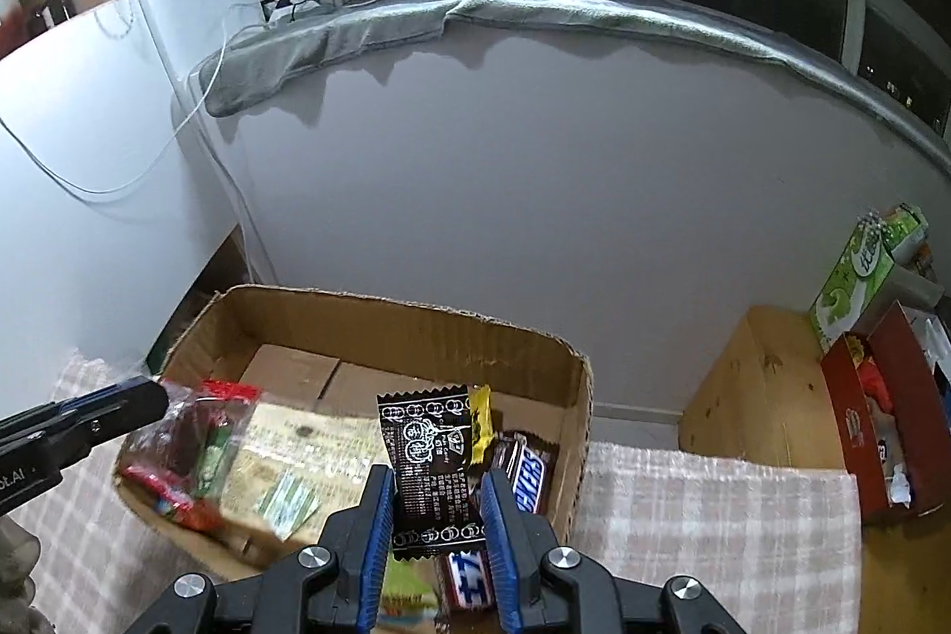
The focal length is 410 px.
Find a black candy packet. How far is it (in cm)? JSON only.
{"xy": [429, 424], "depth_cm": 12.6}
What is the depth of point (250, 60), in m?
0.419
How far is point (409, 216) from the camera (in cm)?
63.1
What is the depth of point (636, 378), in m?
0.826
